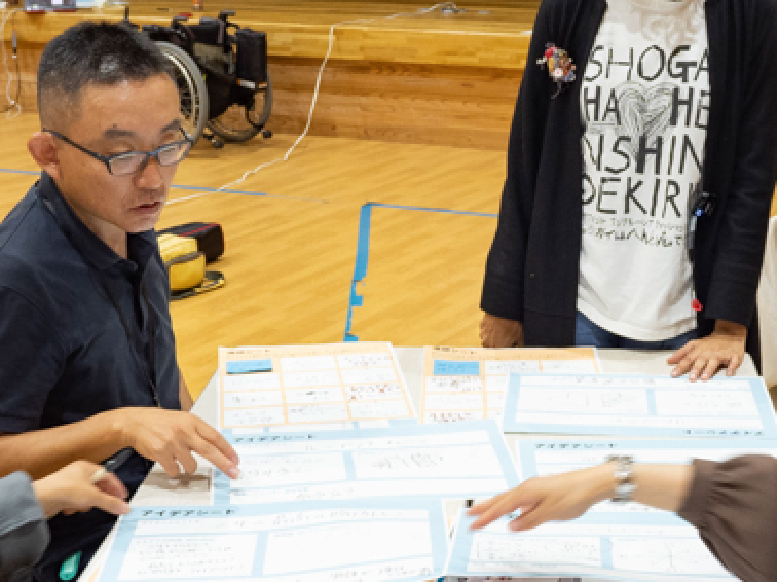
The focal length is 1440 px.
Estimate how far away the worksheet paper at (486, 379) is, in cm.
228.1
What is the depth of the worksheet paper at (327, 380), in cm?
220.5
